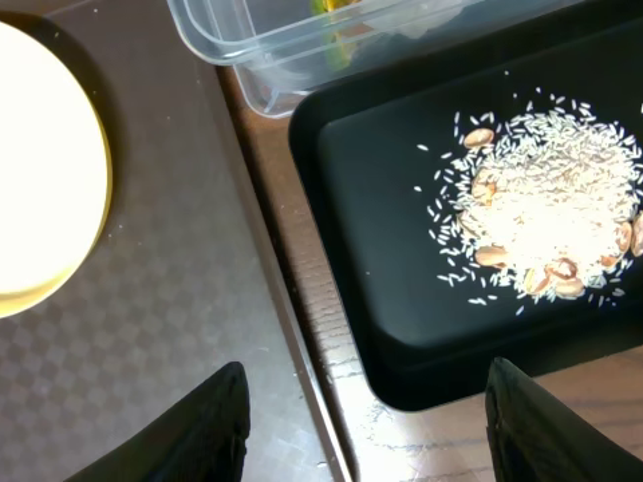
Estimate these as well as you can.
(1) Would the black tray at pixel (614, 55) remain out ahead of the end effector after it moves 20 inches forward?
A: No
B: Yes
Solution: A
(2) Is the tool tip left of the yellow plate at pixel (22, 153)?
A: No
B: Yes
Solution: A
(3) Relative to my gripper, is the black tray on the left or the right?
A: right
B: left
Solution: A
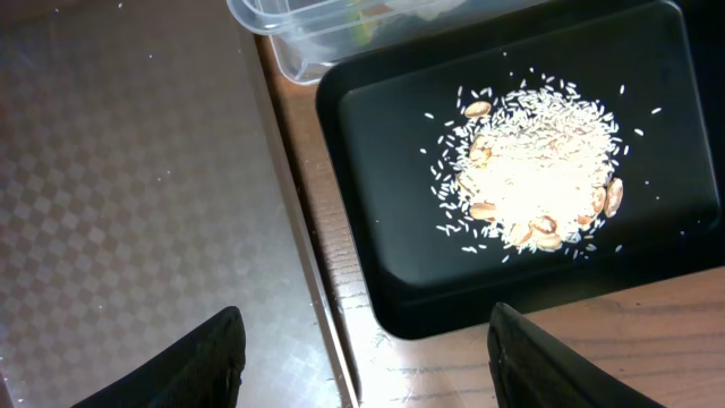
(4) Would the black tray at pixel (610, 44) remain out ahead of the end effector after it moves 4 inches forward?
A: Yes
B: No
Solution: A
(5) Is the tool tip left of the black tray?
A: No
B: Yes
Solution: B
